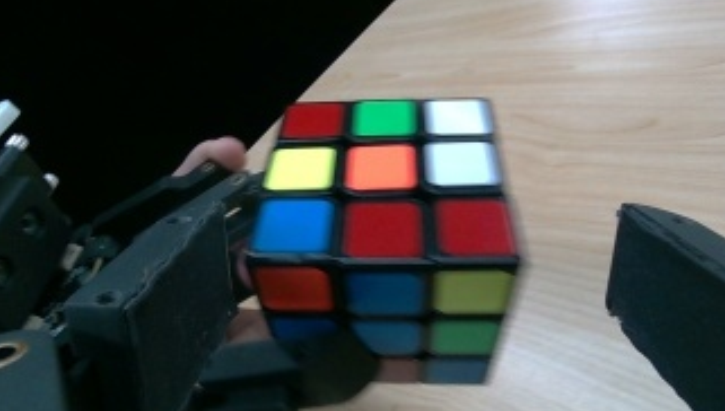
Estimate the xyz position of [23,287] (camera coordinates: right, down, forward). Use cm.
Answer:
(-10.1, 2.5, 14.9)

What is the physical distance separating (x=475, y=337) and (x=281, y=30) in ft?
3.60

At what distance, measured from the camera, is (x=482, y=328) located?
11.0cm

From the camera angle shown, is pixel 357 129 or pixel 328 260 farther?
pixel 357 129

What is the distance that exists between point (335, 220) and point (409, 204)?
0.63 inches

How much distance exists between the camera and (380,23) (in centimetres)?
60.9

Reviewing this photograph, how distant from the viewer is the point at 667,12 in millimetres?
361

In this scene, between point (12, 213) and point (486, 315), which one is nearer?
point (486, 315)

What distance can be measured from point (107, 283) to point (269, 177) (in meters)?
0.05

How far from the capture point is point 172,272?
7.4cm

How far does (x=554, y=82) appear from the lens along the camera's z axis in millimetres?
367

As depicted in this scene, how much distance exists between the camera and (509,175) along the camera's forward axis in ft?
1.06

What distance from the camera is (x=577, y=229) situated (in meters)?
0.27

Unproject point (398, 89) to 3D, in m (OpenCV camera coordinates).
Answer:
(0.035, -0.113, 0.474)

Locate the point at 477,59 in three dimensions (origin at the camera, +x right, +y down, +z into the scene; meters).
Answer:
(0.105, -0.133, 0.442)

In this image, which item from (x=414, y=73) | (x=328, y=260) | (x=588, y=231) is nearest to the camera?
(x=328, y=260)

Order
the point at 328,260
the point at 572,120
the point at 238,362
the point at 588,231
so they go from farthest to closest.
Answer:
the point at 572,120, the point at 588,231, the point at 238,362, the point at 328,260

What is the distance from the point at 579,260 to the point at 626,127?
0.345 ft

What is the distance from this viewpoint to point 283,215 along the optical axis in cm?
10.4

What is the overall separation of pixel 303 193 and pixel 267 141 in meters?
0.43

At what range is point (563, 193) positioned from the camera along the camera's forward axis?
0.951 ft

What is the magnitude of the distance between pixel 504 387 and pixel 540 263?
2.83 inches
